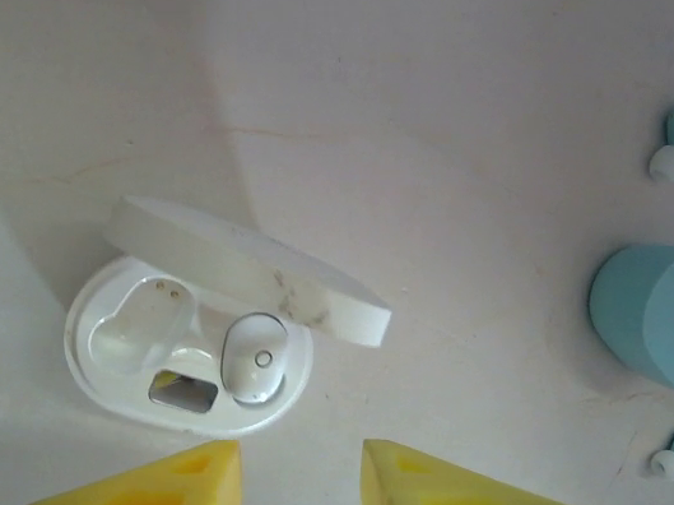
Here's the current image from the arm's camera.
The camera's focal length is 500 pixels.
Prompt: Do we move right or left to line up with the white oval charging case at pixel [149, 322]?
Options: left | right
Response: left

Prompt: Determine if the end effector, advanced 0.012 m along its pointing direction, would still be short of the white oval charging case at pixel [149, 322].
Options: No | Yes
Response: Yes

